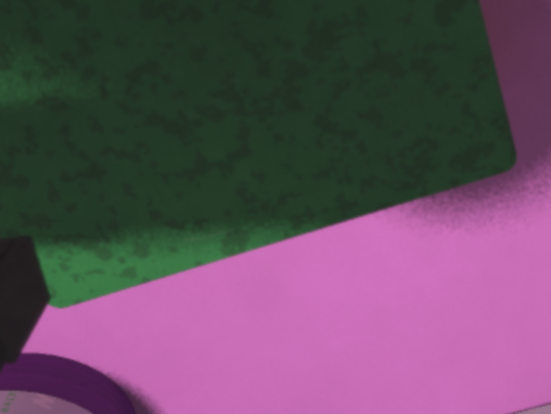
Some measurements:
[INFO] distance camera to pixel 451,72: 13 cm
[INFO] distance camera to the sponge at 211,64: 13 cm
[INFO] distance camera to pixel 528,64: 17 cm
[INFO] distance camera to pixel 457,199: 19 cm
